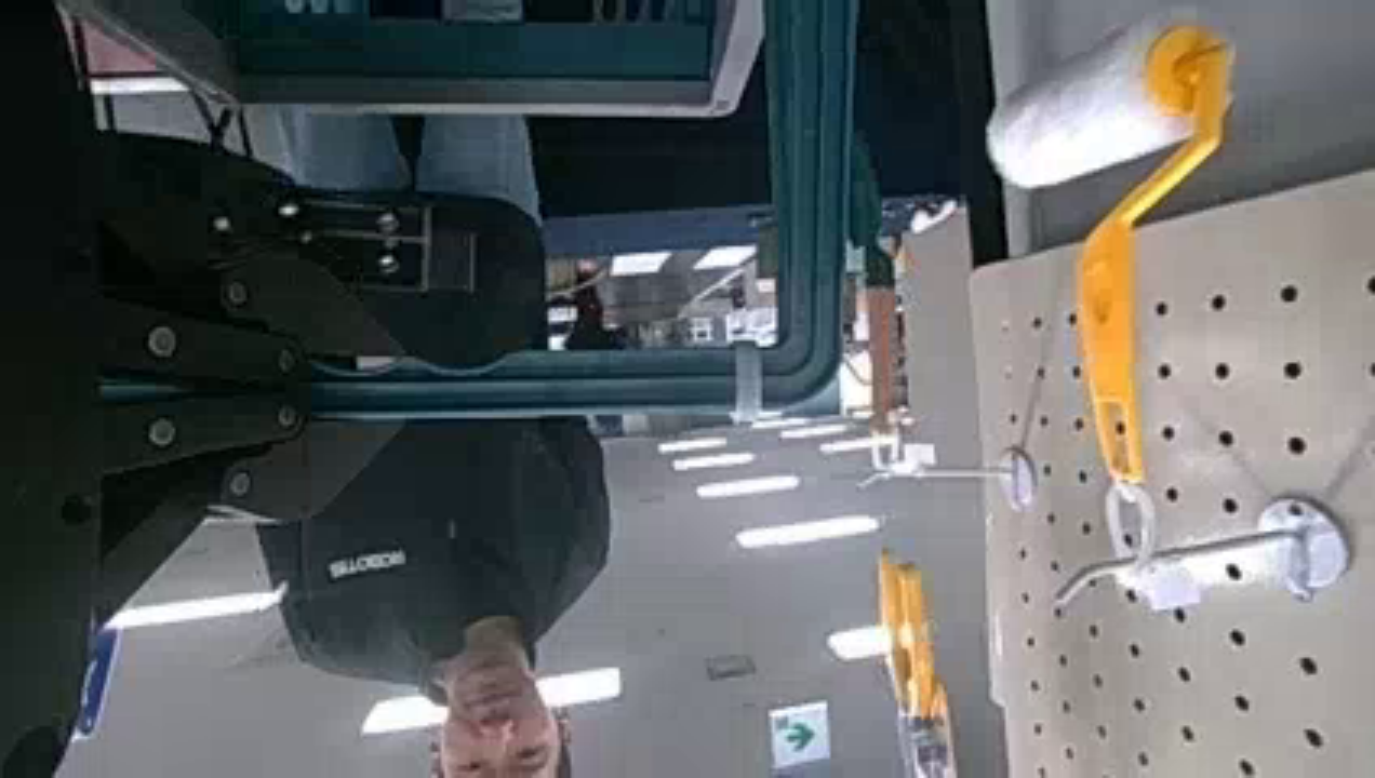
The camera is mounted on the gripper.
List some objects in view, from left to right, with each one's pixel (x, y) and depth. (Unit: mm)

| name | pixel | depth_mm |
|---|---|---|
| ceiling light | [802, 533] | 4451 |
| ceiling light | [864, 643] | 3732 |
| yellow handled tool | [899, 585] | 429 |
| yellow paint roller | [1152, 85] | 215 |
| yellow handled tool | [1188, 69] | 212 |
| white pegboard | [1256, 371] | 280 |
| metal pegboard hook | [1315, 559] | 261 |

